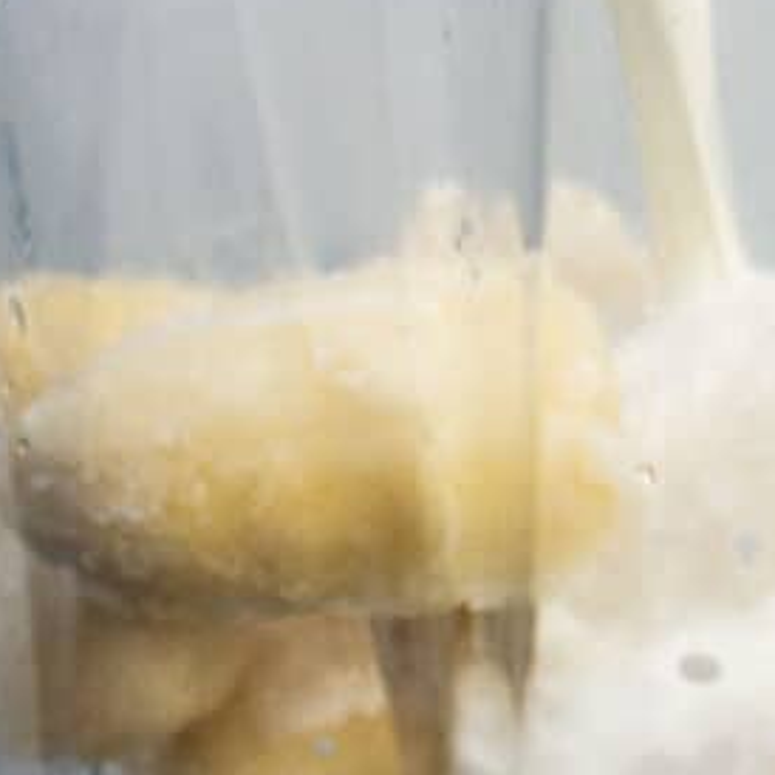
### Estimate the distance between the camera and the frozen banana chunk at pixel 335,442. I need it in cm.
Around 58.0cm

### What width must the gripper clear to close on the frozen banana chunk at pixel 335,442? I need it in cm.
Around 3.3cm

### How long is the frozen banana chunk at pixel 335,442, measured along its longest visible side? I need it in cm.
Around 6.2cm

